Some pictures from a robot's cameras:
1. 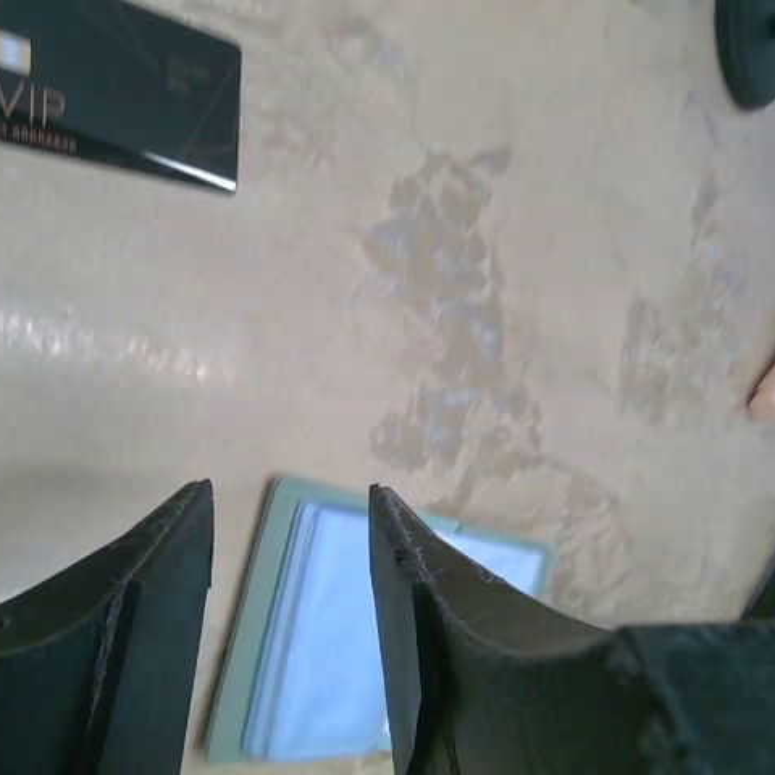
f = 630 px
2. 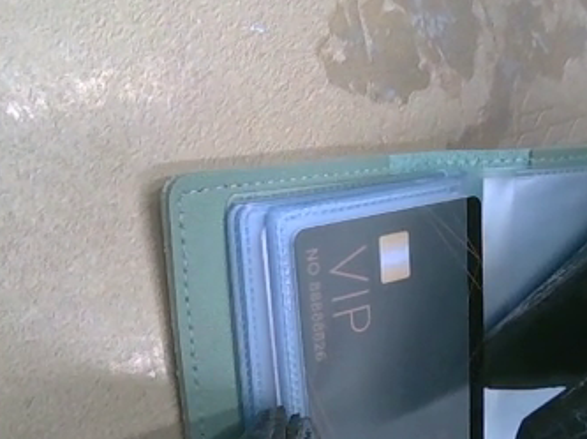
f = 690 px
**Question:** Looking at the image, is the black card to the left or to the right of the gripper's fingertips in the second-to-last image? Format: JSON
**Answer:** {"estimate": "left"}

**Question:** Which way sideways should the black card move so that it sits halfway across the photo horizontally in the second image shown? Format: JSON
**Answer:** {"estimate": "left"}

